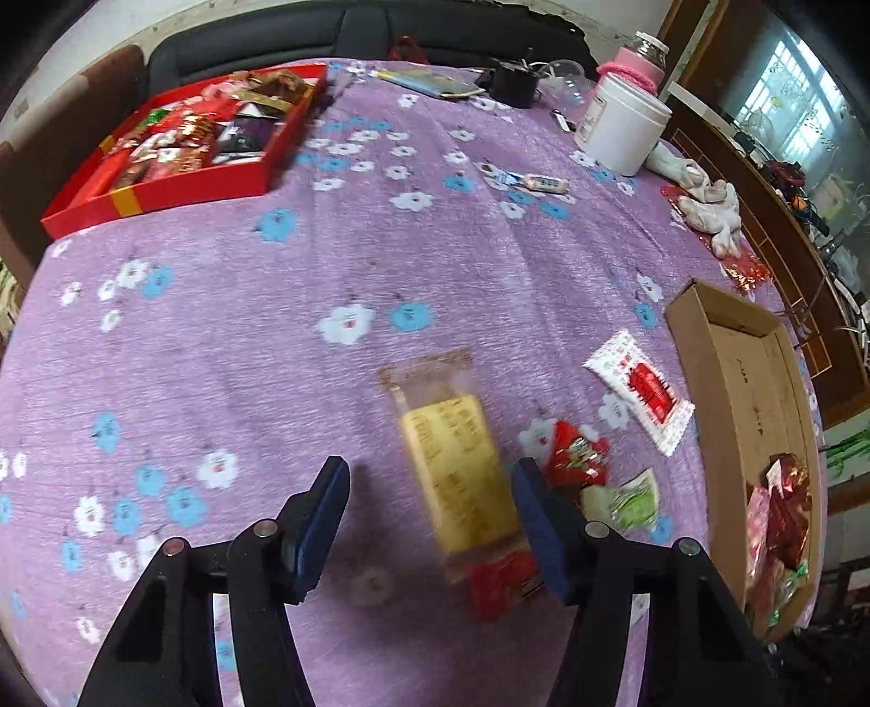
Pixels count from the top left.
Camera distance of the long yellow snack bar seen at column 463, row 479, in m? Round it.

0.13 metres

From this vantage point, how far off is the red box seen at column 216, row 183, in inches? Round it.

7 inches

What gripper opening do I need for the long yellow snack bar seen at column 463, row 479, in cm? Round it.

3 centimetres

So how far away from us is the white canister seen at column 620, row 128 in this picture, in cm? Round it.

23 centimetres

